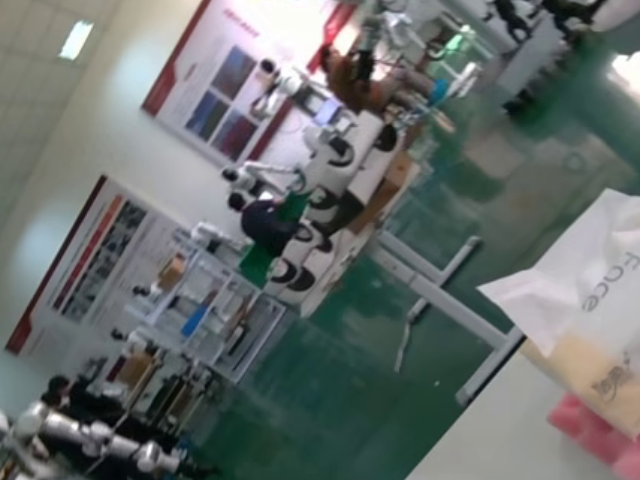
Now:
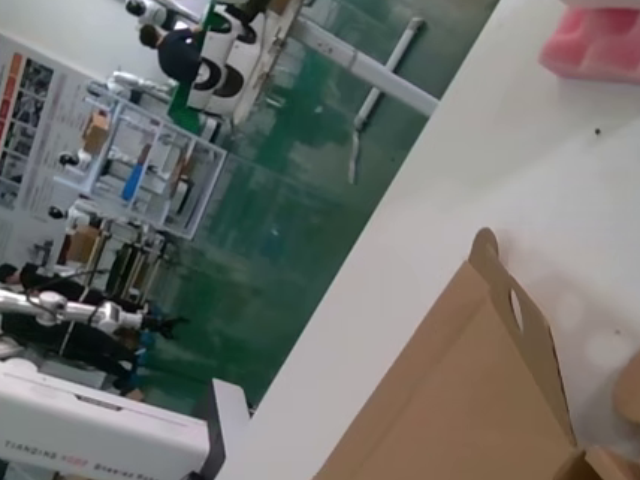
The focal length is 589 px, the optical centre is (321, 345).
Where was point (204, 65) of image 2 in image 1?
[283, 263]
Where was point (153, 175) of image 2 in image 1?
[213, 316]
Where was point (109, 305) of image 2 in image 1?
[152, 446]
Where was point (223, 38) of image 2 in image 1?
[304, 245]
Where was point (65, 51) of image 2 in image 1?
[160, 198]
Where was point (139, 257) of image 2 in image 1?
[184, 389]
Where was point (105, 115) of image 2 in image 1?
[183, 259]
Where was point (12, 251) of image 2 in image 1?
[69, 362]
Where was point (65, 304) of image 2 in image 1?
[111, 438]
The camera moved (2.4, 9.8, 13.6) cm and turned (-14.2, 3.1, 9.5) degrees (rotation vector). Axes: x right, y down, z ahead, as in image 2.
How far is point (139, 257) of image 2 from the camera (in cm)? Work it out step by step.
In image 1: (184, 389)
Lens distortion: small
Corrected for the turn = (184, 389) rotated by (14.2, -3.1, -9.5) degrees = (146, 268)
Shift in y = 268 − 257 = 11 px
Pixels from centre = 268 − 345 = -77 px
Depth = (focal length × move down − pixels from centre × move ahead) ÷ shift = (589 × 9.8 − (-77) × 13.6) ÷ 11 = (5772.2 − (-1047.2)) ÷ 11 = 6819.4 ÷ 11 = 619.9 cm
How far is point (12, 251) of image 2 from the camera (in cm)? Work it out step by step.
In image 1: (69, 362)
Lens distortion: small
Corrected for the turn = (69, 362) rotated by (14.2, -3.1, -9.5) degrees = (20, 260)
Shift in y = 260 − 251 = 9 px, too small to triangulate
Depth ≈ 633.0 cm
